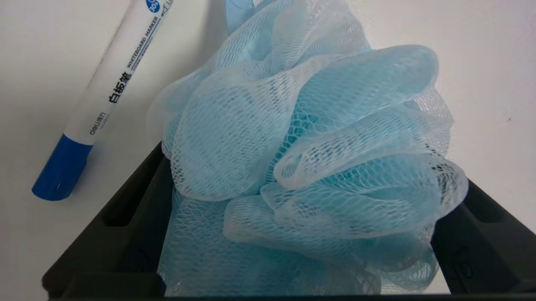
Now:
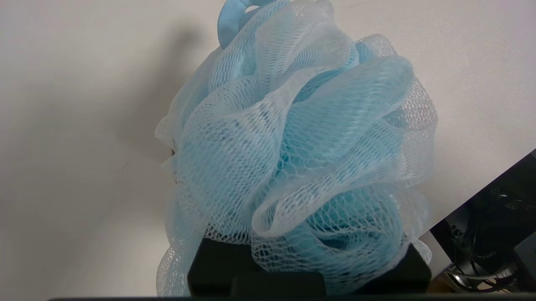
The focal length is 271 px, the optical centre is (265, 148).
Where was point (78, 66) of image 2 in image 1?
out of view
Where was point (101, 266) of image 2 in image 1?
out of view
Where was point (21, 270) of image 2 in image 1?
out of view
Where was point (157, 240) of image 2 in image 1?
out of view
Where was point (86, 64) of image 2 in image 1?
out of view
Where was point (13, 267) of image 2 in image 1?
out of view
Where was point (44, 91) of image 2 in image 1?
out of view
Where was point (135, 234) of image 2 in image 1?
out of view
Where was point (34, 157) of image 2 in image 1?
out of view
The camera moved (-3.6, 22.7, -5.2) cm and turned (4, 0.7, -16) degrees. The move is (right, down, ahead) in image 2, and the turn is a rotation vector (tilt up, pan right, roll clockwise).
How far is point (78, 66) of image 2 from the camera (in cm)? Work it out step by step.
Match in image 1: out of view, so can't triangulate
Estimated depth: about 24.6 cm
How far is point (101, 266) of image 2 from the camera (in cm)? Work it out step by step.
Match in image 1: out of view, so can't triangulate
Estimated depth: about 26.5 cm
